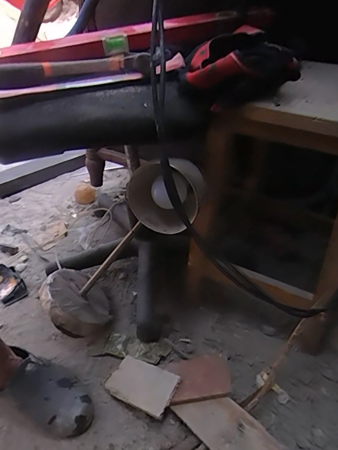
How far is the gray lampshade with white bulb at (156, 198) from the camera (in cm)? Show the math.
Edge pixels: (126, 189), (203, 189)
Physical span ≈ 12.8 cm
Span in the image = 203 − 126 = 77 px
Focal length ≈ 340 px
Distance = focal length × physical span ÷ span in the image = 340 × 12.8 ÷ 77 = 56.5 cm
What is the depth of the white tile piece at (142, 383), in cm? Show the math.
Edge pixels: (112, 373), (169, 403)
Physical span ≈ 12.3 cm
Span in the image = √((169 − 112)² + (403 − 373)²) = 64 px
Distance = focal length × physical span ÷ span in the image = 340 × 12.3 ÷ 64 = 65.3 cm
